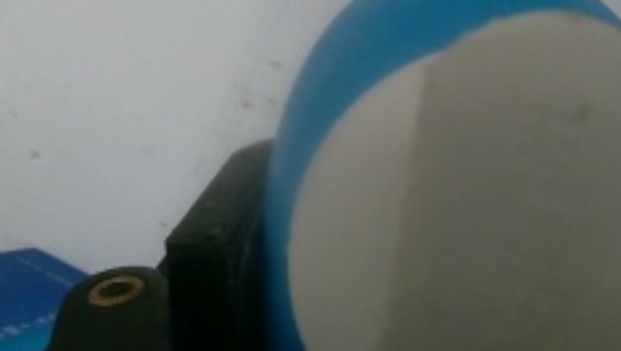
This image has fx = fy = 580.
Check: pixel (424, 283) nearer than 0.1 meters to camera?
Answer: yes
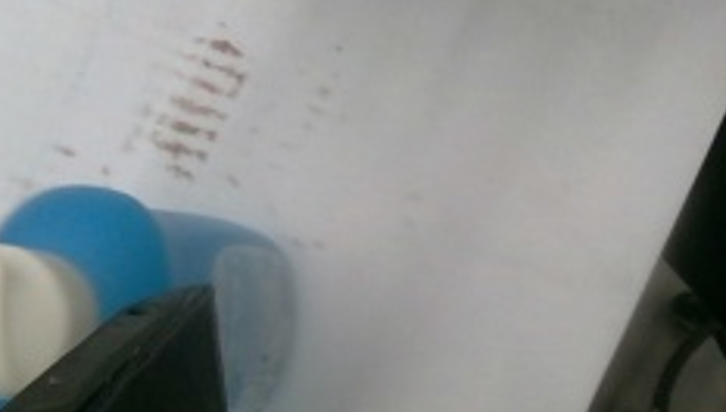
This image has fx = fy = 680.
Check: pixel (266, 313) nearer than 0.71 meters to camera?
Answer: yes
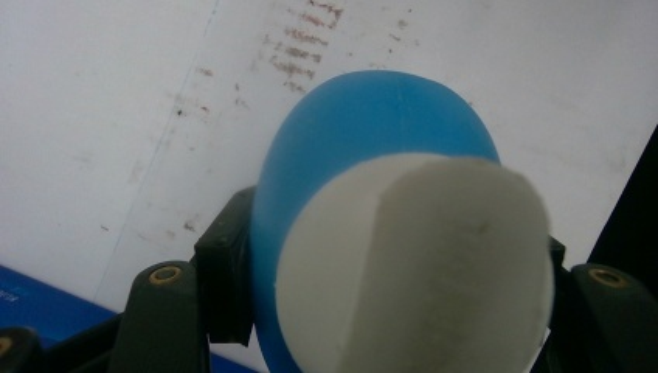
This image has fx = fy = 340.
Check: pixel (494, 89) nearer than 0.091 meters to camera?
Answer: no
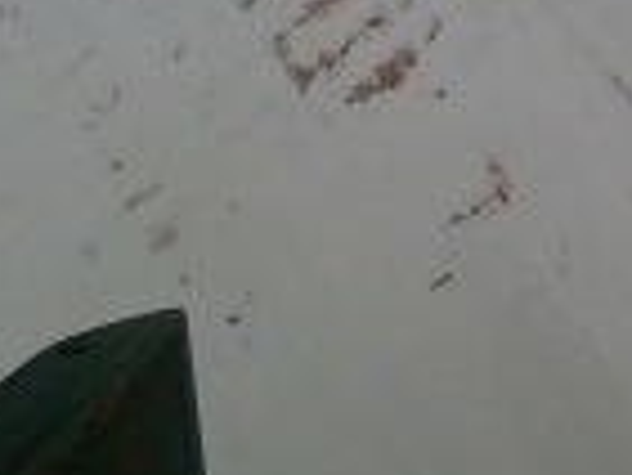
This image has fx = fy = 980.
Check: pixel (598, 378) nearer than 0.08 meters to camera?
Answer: no
